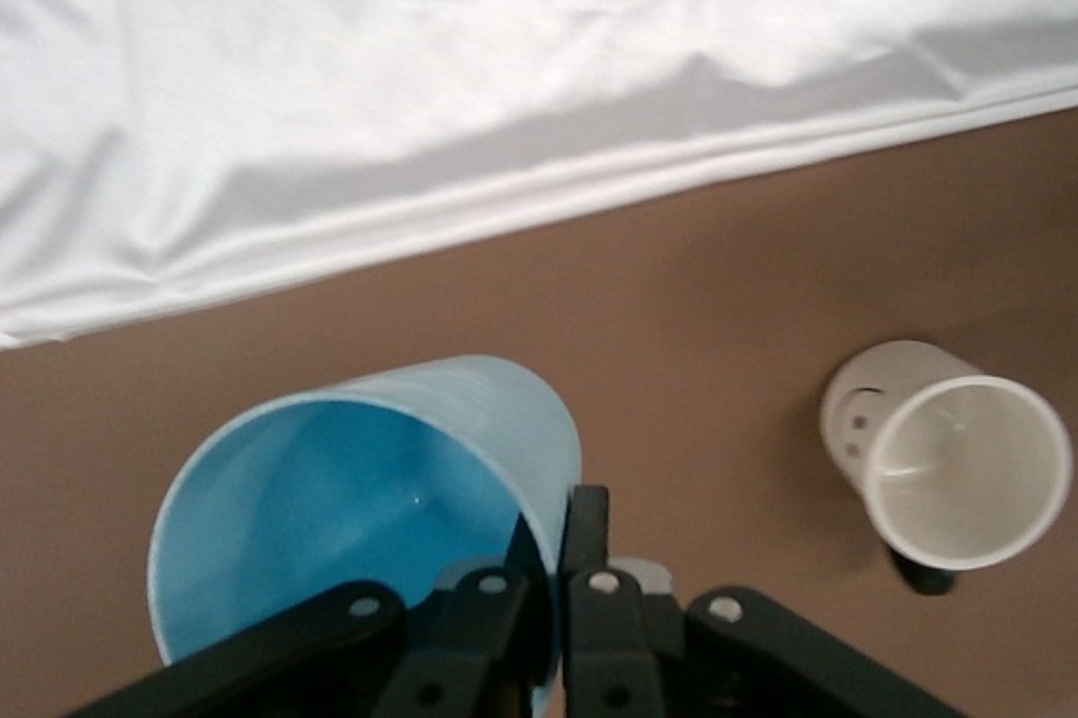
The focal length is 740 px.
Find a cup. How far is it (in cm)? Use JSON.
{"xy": [953, 453], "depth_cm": 40.8}
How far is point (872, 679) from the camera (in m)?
0.095
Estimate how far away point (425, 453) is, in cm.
20.4
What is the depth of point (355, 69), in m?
0.379
